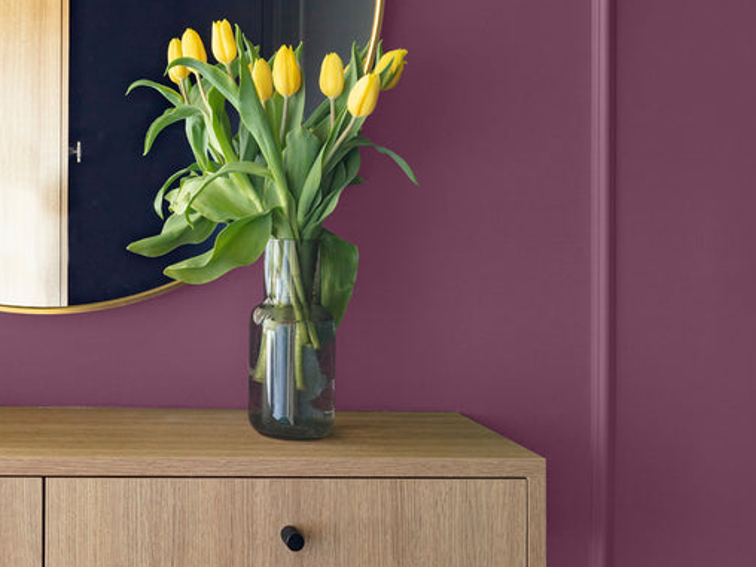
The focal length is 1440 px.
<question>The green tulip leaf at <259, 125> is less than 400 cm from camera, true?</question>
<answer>yep</answer>
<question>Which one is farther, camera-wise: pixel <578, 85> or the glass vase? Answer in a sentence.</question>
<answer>Pixel <578, 85> lies farther out.</answer>
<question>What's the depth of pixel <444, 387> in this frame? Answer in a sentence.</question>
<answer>The depth is 188 cm.</answer>
